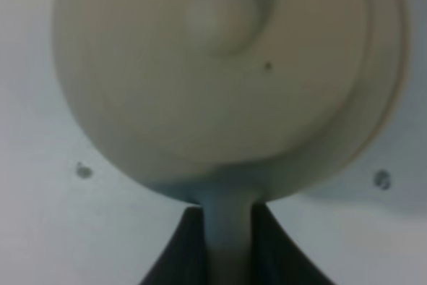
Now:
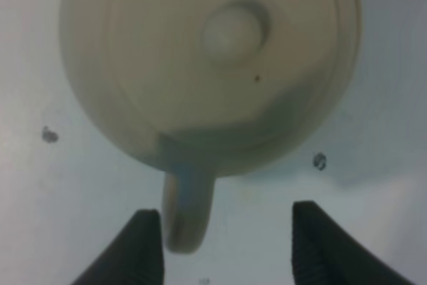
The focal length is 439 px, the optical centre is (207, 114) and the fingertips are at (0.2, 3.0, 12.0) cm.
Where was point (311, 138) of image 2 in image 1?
[369, 153]
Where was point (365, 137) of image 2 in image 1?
out of view
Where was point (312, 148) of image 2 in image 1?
[372, 164]
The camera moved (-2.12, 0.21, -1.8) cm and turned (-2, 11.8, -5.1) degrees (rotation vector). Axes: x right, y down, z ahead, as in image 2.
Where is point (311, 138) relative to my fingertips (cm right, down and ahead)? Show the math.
In image 1: (369, 153)
Lens distortion: small
With the camera's turn undone = (369, 153) rotated by (2, -11.8, 5.1) degrees = (269, 146)
Shift in x = 269 - 311 = -42 px
Pixels from centre = 269 - 207 = 62 px
Depth = (focal length * move right - pixels from centre * move ahead) / shift = (439 * (-2.12) - 62 * (-1.8)) / (-42) = (-930.68 - (-111.6)) / (-42) = -819.08 / (-42) = 19.5 cm
Right of the camera = (x - centre x) * depth / focal length = (311 - 207) * 19.5 / 439 = 4.6 cm
Down from the camera = (y - centre y) * depth / focal length = (138 - 114) * 19.5 / 439 = 1.1 cm
From the fingertips = (right, down, depth) - fingertips = (4.6, 1.1, 19.5) - (0.2, 3.0, 12.0) = (4.4, -1.9, 7.5) cm
Between the fingers? no
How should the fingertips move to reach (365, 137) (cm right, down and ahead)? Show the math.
In image 1: out of view, so can't triangulate
Depth ≈ 19.1 cm
Right of the camera = (x - centre x) * depth / focal length = (365 - 207) * 19.1 / 439 = 6.9 cm
Down from the camera = (y - centre y) * depth / focal length = (137 - 114) * 19.1 / 439 = 1.0 cm
From the fingertips = (right, down, depth) - fingertips = (6.9, 1.0, 19.1) - (0.2, 3.0, 12.0) = (6.7, -2.0, 7.1) cm
Between the fingers? no
